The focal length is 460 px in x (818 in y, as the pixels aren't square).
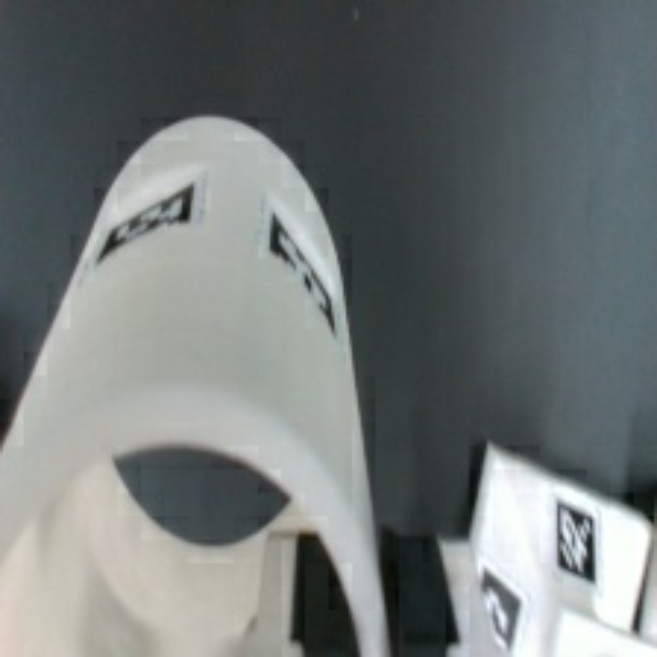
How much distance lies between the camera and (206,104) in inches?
8.75

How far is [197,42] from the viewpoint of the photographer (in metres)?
0.220

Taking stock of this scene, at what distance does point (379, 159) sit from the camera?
8.94 inches

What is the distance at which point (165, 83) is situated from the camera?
0.726 feet

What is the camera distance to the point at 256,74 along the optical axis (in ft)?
0.727

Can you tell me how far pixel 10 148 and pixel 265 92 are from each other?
0.123 metres

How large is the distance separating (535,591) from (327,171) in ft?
0.497

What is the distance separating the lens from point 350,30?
221 mm

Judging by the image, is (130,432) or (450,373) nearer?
(130,432)

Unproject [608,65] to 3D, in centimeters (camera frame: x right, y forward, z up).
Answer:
(13.3, 22.5, 7.0)

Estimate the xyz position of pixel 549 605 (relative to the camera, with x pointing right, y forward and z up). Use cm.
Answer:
(9.6, 20.6, -7.0)

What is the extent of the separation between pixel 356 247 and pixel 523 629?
0.427 feet

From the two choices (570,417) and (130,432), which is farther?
(570,417)

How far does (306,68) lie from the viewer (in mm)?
222

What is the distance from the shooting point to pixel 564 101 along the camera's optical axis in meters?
0.226

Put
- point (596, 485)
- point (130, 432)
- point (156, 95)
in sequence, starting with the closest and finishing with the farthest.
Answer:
point (130, 432)
point (156, 95)
point (596, 485)

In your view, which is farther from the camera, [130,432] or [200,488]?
[200,488]

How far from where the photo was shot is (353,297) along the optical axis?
233 mm

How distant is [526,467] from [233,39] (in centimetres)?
18.7

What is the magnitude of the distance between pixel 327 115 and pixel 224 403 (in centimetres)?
16.6

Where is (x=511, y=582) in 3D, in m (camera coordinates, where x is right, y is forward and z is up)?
(0.088, 0.230, -0.072)

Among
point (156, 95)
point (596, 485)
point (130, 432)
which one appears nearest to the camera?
point (130, 432)

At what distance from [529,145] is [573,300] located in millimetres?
50
